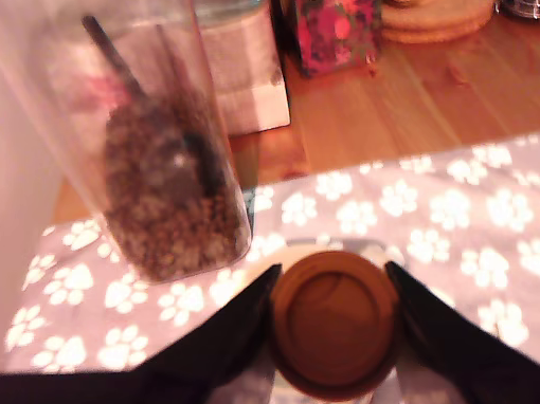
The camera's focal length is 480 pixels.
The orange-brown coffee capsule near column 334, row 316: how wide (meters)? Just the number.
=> 0.027
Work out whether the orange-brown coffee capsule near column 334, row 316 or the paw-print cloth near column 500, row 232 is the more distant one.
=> paw-print cloth
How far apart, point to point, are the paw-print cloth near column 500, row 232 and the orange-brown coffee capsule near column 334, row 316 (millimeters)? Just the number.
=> 287
